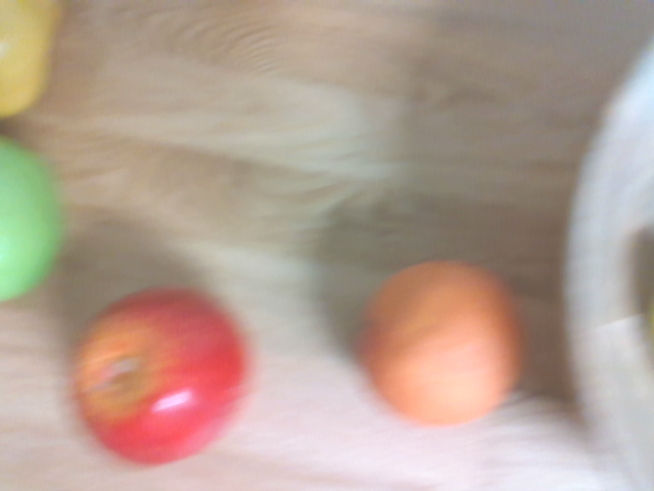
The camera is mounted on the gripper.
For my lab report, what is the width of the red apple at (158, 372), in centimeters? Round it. 7 centimeters.
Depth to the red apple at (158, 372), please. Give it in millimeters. 261 millimeters.
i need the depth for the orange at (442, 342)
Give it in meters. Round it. 0.27 meters.
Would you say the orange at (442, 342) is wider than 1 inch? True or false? True.
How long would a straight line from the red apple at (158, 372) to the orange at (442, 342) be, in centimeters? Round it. 12 centimeters.
